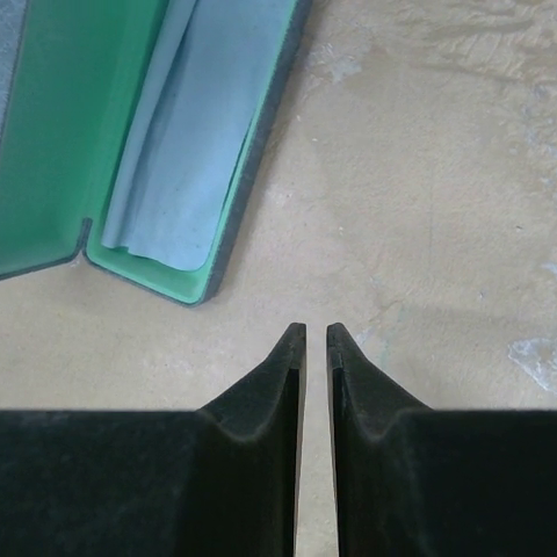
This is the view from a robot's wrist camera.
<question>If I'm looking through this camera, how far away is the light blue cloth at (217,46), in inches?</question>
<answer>Roughly 7.7 inches.</answer>
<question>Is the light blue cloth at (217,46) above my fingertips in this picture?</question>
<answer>Yes.</answer>
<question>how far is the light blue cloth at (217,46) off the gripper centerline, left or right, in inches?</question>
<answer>Estimate: 1.7 inches left.</answer>
